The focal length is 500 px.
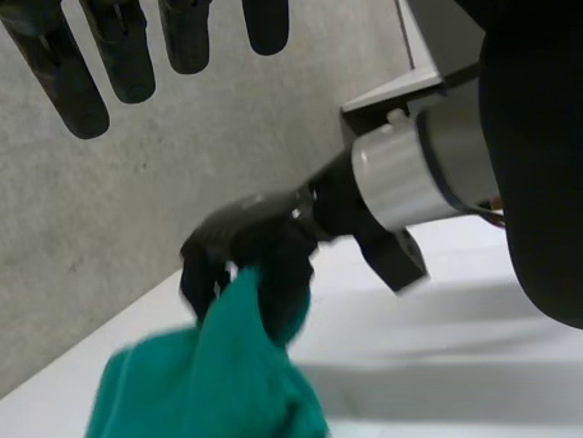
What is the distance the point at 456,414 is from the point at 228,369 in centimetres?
16.9

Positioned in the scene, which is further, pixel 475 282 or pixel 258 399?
pixel 475 282

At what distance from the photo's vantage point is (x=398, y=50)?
250.7 centimetres

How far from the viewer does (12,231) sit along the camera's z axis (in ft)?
2.308

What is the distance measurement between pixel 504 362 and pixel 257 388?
0.207m

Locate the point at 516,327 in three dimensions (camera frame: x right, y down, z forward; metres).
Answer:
(0.191, 0.093, 0.422)

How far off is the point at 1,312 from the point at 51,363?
10.5 centimetres

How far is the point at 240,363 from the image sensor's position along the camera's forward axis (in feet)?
0.975

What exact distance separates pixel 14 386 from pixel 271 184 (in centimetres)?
79.4

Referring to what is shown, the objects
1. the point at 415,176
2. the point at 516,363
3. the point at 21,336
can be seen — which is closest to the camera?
the point at 415,176

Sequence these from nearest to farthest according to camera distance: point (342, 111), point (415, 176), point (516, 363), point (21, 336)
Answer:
point (415, 176)
point (516, 363)
point (21, 336)
point (342, 111)

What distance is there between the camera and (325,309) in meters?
0.573

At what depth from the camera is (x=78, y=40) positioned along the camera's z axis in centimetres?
86.0

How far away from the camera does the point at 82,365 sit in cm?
65.8

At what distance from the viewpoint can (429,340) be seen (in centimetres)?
44.6

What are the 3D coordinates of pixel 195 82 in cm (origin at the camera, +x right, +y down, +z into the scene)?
(-21.0, -29.8, 111.5)

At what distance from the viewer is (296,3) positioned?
1.604 meters

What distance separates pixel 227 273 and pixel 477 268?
1.026 feet

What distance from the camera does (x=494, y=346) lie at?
1.335 feet

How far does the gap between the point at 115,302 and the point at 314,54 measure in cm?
113.0

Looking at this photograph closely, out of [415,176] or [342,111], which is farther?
[342,111]

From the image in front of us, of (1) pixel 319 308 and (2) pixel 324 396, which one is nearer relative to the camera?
(2) pixel 324 396

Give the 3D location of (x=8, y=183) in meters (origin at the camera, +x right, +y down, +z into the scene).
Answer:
(-0.405, -0.051, 0.711)
